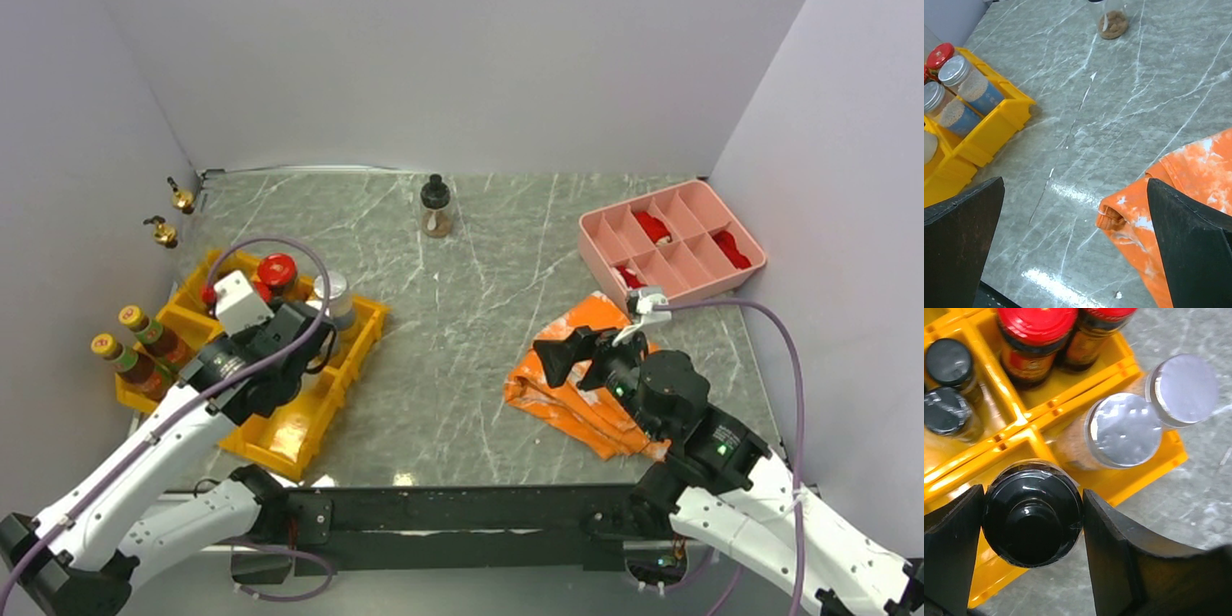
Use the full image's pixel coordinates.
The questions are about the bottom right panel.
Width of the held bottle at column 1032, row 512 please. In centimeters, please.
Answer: 5 centimetres.
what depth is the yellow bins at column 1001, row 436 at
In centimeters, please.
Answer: 24 centimetres.
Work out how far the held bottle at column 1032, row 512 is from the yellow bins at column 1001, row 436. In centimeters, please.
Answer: 14 centimetres.
